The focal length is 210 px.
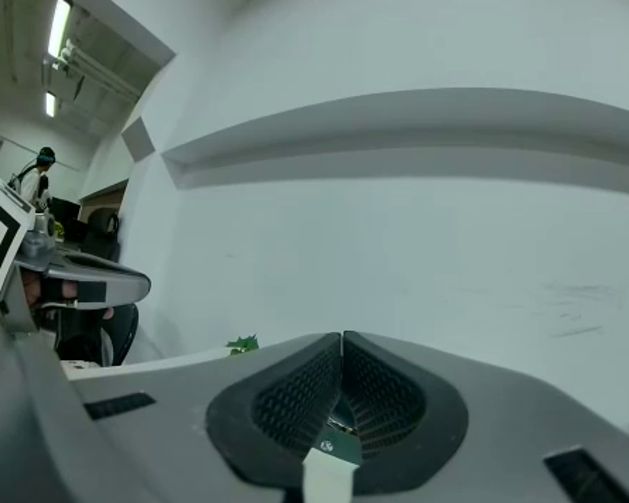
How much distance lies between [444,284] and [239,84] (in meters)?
1.050

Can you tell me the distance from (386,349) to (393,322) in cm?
45.4

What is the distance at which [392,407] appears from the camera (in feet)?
0.253

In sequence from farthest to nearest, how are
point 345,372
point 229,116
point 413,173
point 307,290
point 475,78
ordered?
point 229,116 > point 307,290 > point 413,173 > point 475,78 > point 345,372

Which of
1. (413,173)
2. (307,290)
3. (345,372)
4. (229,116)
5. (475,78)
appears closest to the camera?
(345,372)

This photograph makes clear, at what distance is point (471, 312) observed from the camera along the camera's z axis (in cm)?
41.1

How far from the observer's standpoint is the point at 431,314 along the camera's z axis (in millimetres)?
454

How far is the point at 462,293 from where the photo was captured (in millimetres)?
426

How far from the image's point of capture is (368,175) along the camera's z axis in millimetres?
575

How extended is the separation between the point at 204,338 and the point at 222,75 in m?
1.236

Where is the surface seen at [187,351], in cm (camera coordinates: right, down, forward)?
(-57.4, 45.3, 86.9)

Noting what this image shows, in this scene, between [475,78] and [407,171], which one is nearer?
[475,78]

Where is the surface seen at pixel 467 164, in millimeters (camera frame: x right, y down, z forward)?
(398, -223, 443)

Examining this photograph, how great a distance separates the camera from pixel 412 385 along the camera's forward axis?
0.222ft

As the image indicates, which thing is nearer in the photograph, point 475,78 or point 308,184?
point 475,78

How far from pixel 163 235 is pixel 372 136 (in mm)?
1172

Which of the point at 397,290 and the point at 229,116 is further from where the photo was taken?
the point at 229,116

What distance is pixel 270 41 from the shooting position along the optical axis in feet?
2.343

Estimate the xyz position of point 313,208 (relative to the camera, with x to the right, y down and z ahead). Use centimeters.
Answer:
(-0.6, -13.3, 64.9)

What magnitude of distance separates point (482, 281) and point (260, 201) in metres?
0.732

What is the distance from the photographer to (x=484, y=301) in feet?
1.309

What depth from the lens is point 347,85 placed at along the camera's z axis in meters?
0.463

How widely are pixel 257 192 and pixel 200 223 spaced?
366 mm
